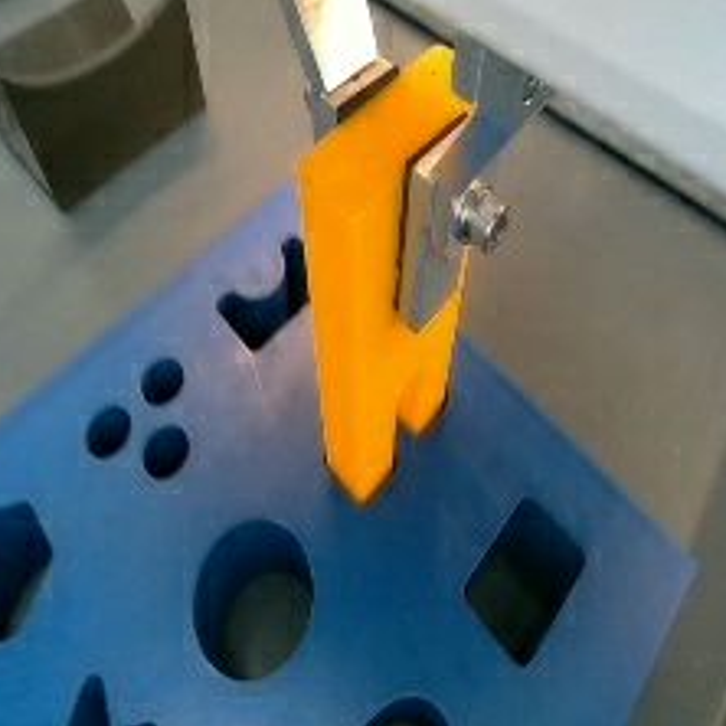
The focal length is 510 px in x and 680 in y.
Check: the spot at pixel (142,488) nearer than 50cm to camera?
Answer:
yes
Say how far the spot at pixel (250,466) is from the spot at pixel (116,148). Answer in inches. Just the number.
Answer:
9.0
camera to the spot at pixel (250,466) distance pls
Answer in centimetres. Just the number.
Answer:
20.3
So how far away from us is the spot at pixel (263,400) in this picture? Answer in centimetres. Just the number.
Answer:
21.6
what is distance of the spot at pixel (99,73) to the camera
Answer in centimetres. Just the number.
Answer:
30.8
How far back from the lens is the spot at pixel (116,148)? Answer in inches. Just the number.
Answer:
13.4
